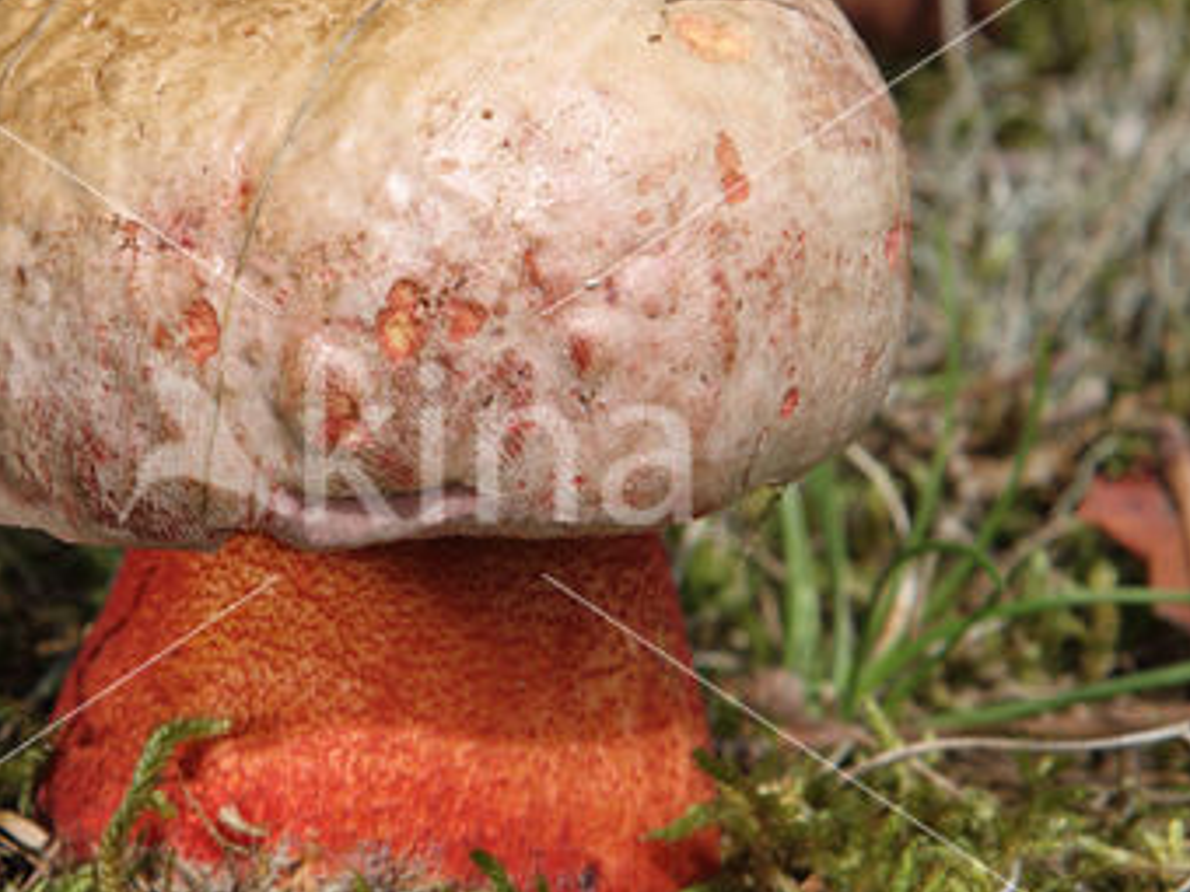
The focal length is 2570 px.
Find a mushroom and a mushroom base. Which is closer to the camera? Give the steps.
Mushroom: at (379, 330), depth ≈ 22.8 cm
Mushroom base: at (407, 718), depth ≈ 26.1 cm
Comparison: 22.8 < 26.1
Closer to the camera: mushroom
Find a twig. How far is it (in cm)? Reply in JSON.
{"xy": [1107, 746], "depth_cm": 30.4}
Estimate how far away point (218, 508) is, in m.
0.235
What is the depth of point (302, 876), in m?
0.263
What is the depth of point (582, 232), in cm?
22.8
